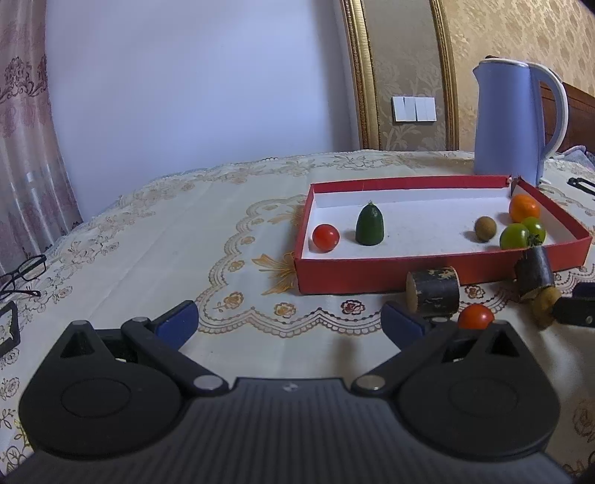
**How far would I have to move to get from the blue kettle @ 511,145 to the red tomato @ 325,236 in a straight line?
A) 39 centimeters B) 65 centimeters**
A

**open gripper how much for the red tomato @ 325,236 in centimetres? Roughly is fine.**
3 centimeters

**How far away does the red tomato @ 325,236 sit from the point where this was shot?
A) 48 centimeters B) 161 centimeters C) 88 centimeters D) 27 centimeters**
D

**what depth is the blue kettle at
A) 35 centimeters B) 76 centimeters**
A

